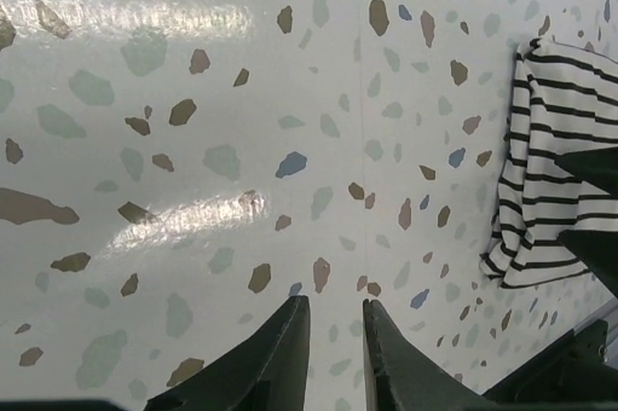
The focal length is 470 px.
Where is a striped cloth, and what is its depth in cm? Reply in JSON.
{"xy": [572, 91], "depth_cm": 36.9}
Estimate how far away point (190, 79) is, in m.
0.200
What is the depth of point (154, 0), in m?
0.185
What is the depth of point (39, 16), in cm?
16.2
